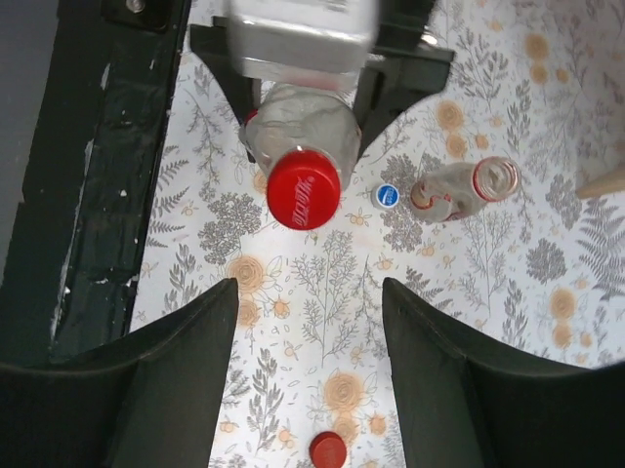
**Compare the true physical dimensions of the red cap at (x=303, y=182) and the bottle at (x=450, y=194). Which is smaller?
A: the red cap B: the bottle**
A: the red cap

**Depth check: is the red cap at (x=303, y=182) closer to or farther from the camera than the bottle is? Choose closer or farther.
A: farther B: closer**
B: closer

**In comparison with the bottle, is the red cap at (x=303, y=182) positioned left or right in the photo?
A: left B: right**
A: left

